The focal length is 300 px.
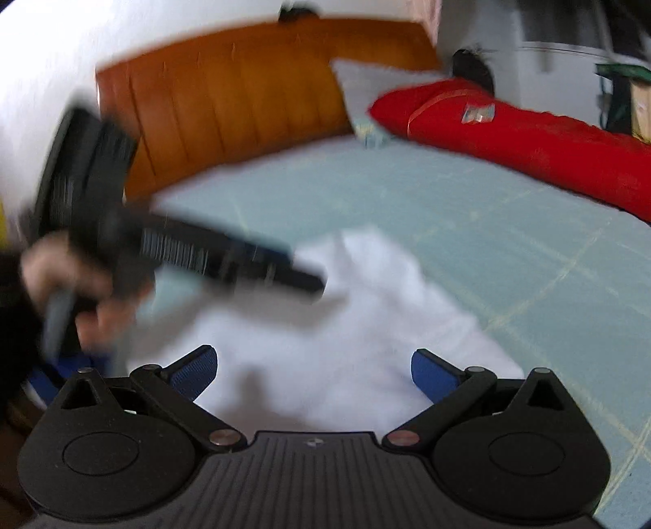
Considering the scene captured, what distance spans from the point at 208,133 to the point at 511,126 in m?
0.904

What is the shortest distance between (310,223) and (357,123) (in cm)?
73.0

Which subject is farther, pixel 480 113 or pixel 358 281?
pixel 480 113

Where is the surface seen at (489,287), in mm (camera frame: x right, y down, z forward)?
(169, 4, 267)

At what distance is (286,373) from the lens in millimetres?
184

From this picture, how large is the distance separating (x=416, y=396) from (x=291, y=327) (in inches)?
4.06

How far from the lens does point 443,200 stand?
0.451m

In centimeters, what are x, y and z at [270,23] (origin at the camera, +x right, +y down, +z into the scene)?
(-17.5, -95.9, 81.3)

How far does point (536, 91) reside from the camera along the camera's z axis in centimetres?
152.1

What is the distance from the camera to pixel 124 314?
17.6cm

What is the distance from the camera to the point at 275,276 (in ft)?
0.580

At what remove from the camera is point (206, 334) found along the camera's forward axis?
9.06 inches

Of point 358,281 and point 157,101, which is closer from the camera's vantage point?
point 358,281

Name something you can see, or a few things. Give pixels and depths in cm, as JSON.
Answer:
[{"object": "wooden headboard", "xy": [244, 102], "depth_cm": 90.3}, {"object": "pillow", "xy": [374, 90], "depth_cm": 95.4}]

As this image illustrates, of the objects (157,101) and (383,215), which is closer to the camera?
(383,215)

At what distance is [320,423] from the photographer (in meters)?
0.148

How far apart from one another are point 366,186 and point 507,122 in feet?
1.375

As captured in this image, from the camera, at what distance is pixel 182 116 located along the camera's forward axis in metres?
0.830
